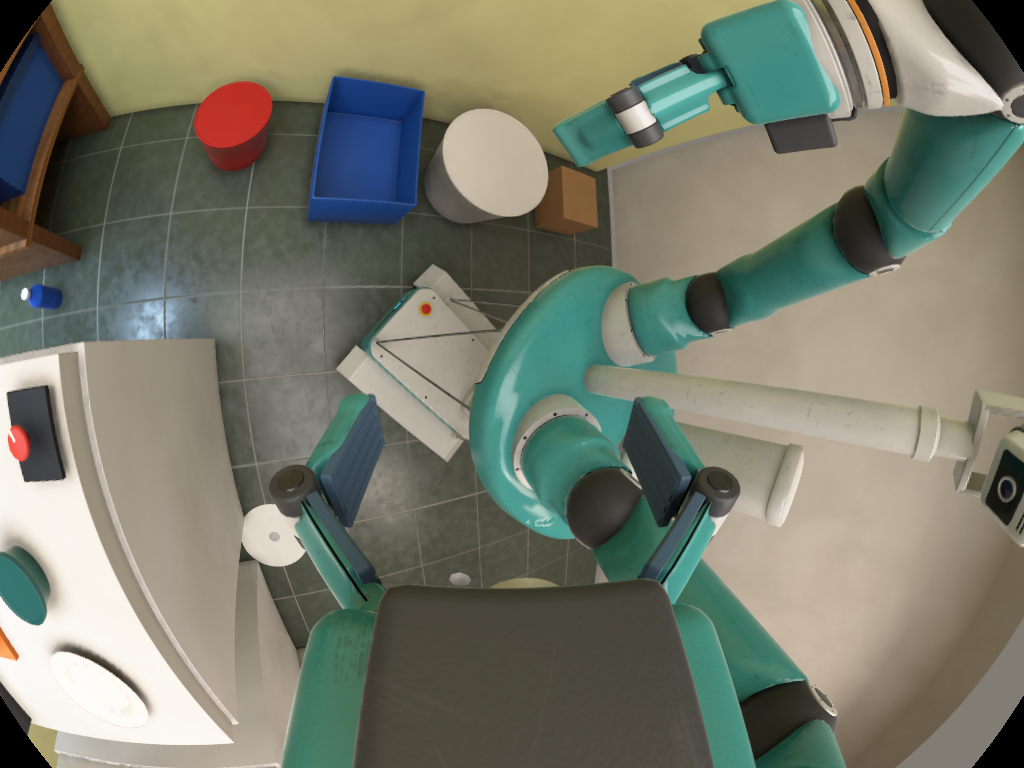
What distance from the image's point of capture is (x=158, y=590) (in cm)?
27.3

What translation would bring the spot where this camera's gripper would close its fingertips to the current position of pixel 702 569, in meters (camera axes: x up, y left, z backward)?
(-0.156, -0.177, -0.133)

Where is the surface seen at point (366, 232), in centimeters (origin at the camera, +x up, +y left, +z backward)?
(55.6, 53.4, -117.2)

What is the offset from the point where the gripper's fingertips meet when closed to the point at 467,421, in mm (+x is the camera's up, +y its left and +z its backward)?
(-119, 155, -1131)

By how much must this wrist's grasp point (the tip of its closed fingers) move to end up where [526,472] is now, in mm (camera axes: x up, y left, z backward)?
(-114, -24, -376)

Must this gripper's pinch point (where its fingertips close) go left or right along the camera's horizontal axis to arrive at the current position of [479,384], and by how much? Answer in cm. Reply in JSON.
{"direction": "left", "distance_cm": 4.8}

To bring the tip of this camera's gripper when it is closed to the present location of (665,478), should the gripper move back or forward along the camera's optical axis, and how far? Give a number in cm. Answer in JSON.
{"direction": "back", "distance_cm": 3.2}

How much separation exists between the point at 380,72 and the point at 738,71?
52.34 inches

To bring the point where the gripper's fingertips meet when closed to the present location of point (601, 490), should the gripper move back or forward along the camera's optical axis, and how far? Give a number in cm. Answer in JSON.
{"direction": "forward", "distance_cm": 26.4}

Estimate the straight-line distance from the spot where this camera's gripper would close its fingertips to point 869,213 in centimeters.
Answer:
37.6

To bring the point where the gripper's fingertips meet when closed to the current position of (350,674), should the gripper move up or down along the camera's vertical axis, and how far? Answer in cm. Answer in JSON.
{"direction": "down", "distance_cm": 2.8}

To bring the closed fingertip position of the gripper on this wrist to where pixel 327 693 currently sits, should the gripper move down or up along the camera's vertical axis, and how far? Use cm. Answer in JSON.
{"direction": "down", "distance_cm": 3.0}

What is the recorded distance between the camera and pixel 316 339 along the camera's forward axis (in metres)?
1.127

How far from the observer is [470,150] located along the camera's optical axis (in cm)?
104.6

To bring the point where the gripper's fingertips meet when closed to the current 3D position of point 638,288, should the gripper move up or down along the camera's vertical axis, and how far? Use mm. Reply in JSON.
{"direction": "up", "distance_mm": 183}

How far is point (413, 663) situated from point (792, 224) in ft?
5.744

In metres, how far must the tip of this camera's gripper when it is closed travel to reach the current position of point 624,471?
0.342

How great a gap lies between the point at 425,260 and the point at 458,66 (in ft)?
2.481

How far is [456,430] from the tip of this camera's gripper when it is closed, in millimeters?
1137

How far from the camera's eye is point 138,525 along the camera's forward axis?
278mm
